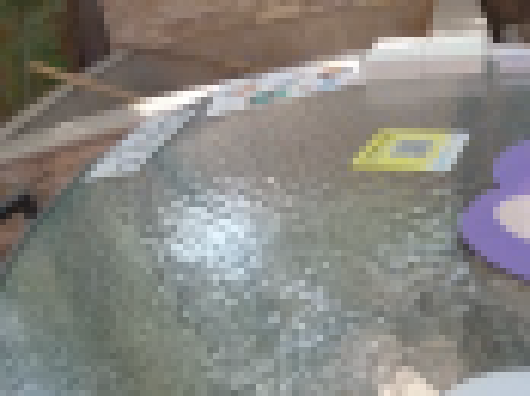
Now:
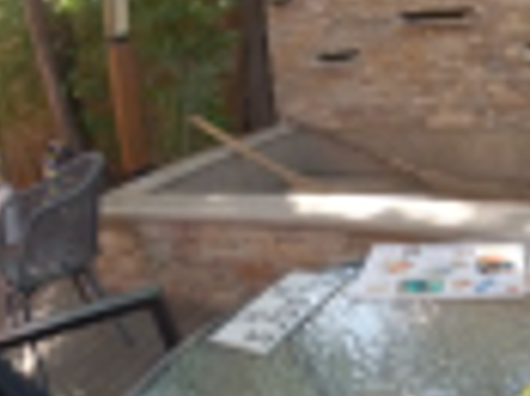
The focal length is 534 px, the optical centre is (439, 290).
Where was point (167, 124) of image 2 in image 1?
[8, 79]
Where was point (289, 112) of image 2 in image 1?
[121, 39]
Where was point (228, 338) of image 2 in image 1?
[99, 174]
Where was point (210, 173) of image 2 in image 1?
[54, 112]
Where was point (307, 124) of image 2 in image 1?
[140, 46]
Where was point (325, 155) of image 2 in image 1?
[160, 72]
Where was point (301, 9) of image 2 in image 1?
out of view
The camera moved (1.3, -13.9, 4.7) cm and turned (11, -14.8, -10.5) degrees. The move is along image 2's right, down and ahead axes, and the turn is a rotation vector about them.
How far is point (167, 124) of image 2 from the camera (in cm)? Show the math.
Match in image 1: (8, 79)
Lens distortion: too large to triangulate
Estimated depth ~ 329.9 cm
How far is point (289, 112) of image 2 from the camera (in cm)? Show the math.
Match in image 1: (121, 39)
Lens distortion: too large to triangulate
Estimated depth ~ 376.9 cm
